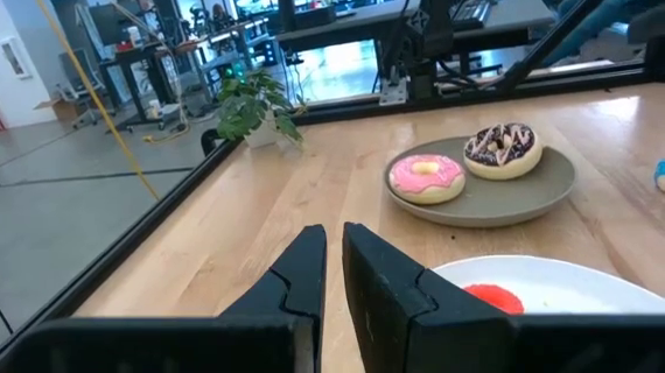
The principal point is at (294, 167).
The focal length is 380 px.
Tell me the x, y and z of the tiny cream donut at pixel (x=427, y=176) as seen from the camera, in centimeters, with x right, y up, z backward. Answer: (14.9, -1.1, -42.2)
